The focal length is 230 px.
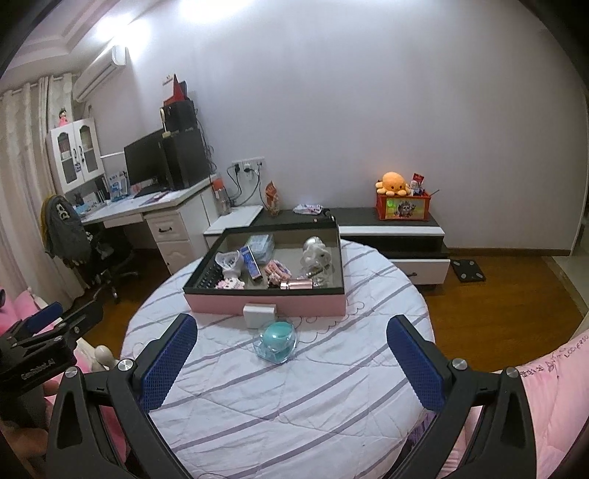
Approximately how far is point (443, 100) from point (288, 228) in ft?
4.642

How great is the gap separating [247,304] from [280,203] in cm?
131.0

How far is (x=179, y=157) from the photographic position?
118.9 centimetres

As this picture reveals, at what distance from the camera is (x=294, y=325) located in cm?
34.6

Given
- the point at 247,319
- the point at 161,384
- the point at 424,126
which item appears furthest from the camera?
the point at 424,126

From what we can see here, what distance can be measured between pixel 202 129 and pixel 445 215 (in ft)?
6.150

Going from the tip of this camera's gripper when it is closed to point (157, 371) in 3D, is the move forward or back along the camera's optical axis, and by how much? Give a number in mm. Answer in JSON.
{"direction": "back", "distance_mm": 63}

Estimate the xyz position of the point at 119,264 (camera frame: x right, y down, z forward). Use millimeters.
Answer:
(-1559, 109, 1652)

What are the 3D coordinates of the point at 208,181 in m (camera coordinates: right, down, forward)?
(-0.556, -0.485, 1.434)

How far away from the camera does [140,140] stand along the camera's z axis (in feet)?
4.356

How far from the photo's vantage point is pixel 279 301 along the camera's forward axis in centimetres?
34.8

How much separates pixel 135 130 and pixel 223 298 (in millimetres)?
2021

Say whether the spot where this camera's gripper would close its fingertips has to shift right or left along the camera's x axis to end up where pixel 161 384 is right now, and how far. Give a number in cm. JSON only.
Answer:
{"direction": "left", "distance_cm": 5.1}

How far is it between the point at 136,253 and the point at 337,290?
8.662 ft

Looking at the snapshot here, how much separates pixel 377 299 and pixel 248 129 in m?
1.395

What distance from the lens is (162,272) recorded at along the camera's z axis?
6.045ft

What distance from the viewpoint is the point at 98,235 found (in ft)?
4.455

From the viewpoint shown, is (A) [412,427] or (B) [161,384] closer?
(B) [161,384]

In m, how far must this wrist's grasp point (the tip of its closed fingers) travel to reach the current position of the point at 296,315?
0.240

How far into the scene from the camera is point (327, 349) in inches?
11.76

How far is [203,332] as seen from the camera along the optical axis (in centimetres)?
35.1

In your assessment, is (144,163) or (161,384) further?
(144,163)

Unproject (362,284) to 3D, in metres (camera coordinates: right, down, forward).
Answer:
(0.133, 0.058, 0.400)

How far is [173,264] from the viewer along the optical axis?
138.8 cm

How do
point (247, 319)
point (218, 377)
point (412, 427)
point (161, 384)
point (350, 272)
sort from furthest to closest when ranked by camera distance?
point (350, 272) → point (247, 319) → point (218, 377) → point (412, 427) → point (161, 384)

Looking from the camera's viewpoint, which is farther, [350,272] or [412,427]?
[350,272]

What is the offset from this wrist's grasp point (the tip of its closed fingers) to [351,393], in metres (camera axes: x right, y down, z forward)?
(0.074, 0.136, 0.104)
